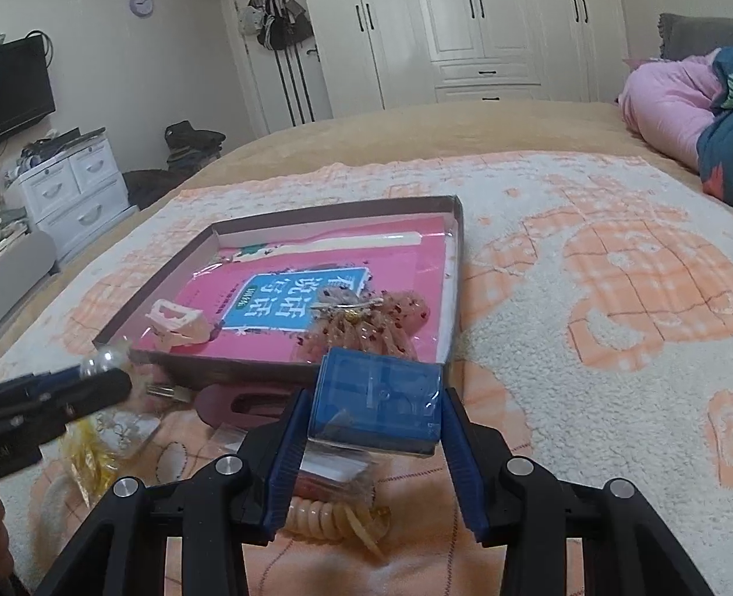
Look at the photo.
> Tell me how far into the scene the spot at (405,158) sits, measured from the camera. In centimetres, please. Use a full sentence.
The estimated depth of the spot at (405,158) from the camera is 63.0 centimetres.
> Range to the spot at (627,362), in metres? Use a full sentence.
From the viewpoint of this photo, the spot at (627,362) is 0.171 metres away.
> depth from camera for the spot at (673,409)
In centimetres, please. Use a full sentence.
From the viewpoint of this photo, the spot at (673,409) is 13.4 centimetres away.
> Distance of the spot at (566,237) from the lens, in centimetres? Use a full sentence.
The depth of the spot at (566,237) is 29.8 centimetres.
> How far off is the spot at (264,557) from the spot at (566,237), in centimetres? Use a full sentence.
From the spot at (566,237) to the spot at (264,557) it is 34.0 centimetres.
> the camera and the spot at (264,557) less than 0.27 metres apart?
Yes
